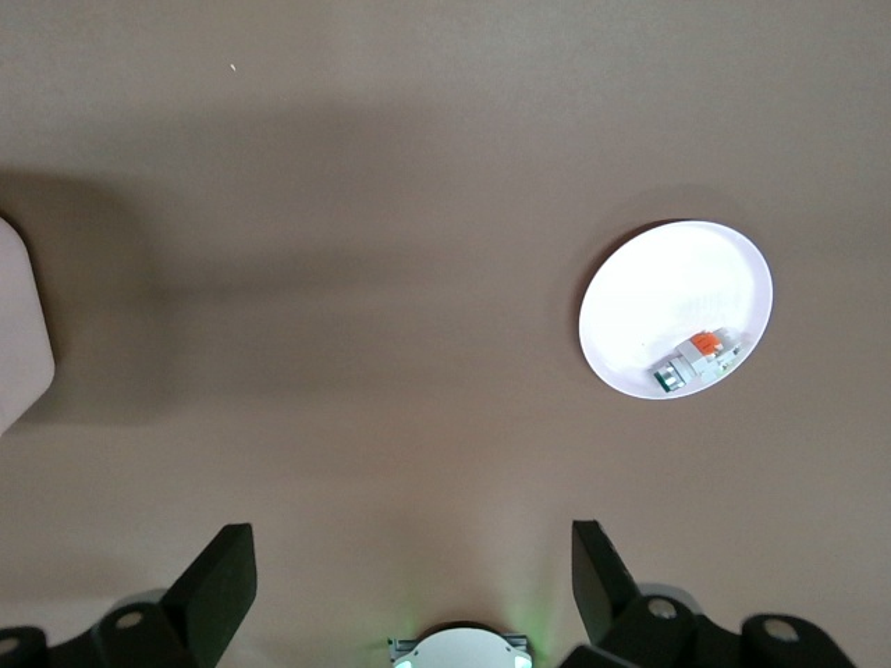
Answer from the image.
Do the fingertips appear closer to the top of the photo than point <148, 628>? yes
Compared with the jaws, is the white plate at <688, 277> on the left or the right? right
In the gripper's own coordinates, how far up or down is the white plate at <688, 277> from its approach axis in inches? up: 2.9 inches
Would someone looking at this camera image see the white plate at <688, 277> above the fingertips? yes
